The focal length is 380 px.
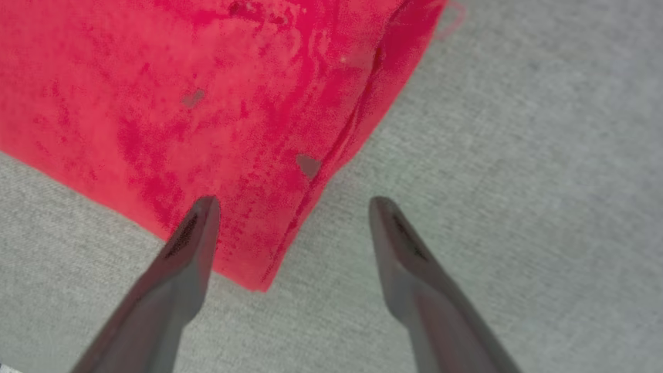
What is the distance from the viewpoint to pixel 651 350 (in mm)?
161

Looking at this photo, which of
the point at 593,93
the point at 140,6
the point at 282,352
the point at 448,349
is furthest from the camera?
the point at 282,352

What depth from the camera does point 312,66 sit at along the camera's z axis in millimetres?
109

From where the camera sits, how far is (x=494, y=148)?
12.7 centimetres

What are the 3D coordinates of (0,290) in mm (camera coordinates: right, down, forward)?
(-137, 43, 139)

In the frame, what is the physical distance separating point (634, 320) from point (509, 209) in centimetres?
7.5

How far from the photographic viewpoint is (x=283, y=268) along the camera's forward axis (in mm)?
136

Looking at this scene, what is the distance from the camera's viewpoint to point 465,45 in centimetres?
11.6

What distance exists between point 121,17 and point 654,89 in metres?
0.16

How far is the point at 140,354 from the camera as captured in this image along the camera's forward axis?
2.47 inches

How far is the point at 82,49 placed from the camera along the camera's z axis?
0.341ft

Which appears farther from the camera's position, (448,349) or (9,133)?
(9,133)

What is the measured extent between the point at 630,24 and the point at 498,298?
0.320ft

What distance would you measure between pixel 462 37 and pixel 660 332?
0.469ft

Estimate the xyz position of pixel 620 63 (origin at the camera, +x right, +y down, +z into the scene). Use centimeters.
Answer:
(8.8, -3.7, 12.2)

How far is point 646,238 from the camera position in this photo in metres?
0.14

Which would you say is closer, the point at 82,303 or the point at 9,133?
the point at 9,133

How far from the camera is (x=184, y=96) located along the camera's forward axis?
0.11 m

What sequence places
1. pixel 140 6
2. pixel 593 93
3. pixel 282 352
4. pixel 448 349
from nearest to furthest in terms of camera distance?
pixel 448 349 → pixel 140 6 → pixel 593 93 → pixel 282 352

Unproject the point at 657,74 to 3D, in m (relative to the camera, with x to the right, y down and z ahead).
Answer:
(0.101, -0.035, 0.125)

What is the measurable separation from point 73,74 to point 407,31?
100 millimetres

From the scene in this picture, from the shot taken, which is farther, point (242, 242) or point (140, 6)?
point (242, 242)

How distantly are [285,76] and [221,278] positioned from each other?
0.08 meters
